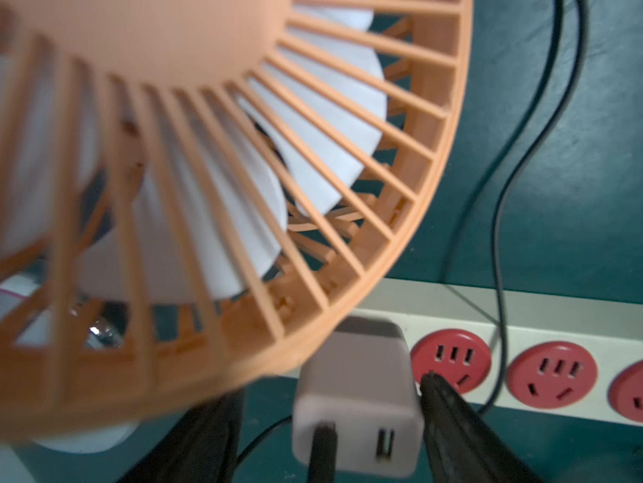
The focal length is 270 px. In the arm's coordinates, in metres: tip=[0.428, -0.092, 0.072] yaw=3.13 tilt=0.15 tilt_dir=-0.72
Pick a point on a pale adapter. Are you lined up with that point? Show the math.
Pale adapter: at (355, 401)
Spot straight below the gripper: (333, 387)
Gap right in the image ≈ 0.008 m
Gap up in the image ≈ 0.008 m (measured parallel to the ground, though from here the point appears below the landing spot)
Image right, in the arm's axes = (cos(yaw), sin(yaw)) = (cos(3.13), sin(3.13)) = (-1.000, 0.012)
Image up, in the arm's axes = (-sin(yaw), cos(yaw)) = (-0.012, -1.000)
Move = gap right × image right + gap up × image up = 0.008 × (-1.000, 0.012) + 0.008 × (-0.012, -1.000) = (-0.008, -0.008) m
Goal = tip + move = (0.428, -0.092) + (-0.008, -0.008) = (0.420, -0.100) m
Distance to move = √((-0.008)² + (-0.008)²) = 0.011 m
Lined up (within 0.02 m)? 0.011 < 0.02, so yes
